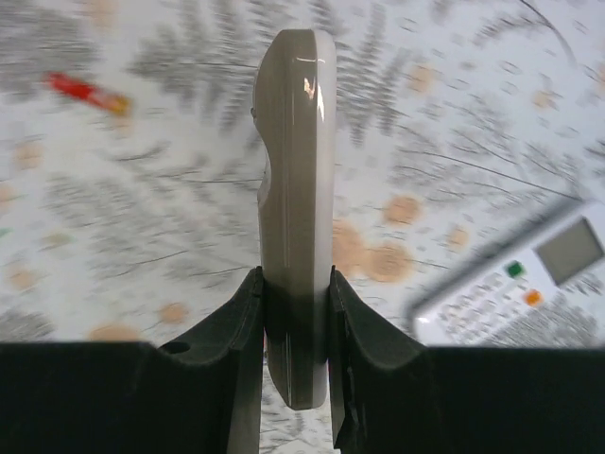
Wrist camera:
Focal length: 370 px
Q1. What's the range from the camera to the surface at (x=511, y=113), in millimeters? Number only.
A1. 227

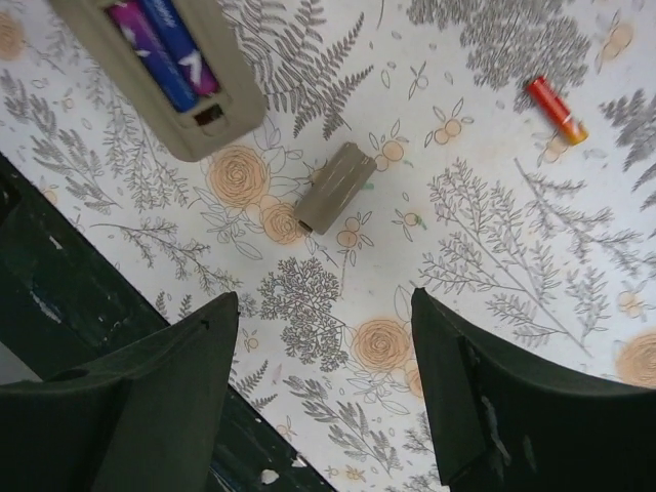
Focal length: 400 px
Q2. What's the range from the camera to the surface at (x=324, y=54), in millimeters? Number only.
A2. 233

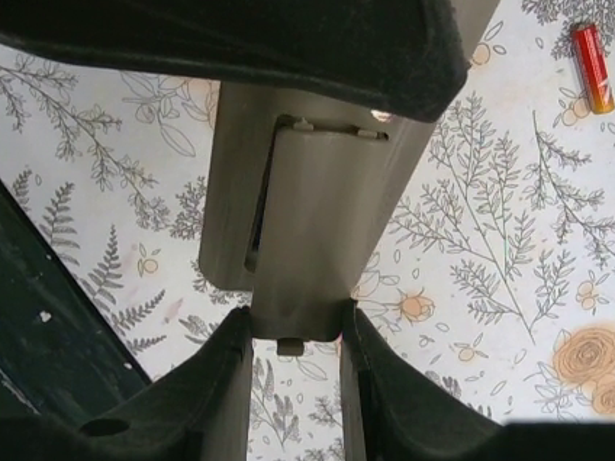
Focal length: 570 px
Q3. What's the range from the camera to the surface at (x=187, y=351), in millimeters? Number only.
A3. 316

